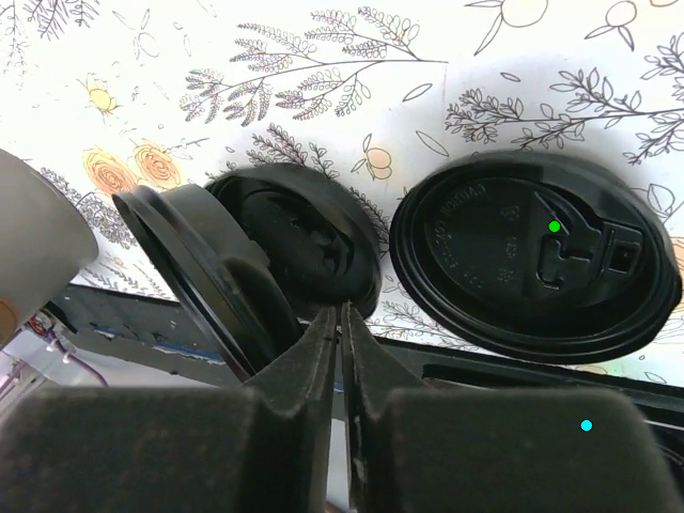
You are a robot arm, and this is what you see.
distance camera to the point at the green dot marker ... 13.8 centimeters
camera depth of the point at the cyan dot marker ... 3.2 centimeters
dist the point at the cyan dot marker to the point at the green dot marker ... 12.0 centimeters
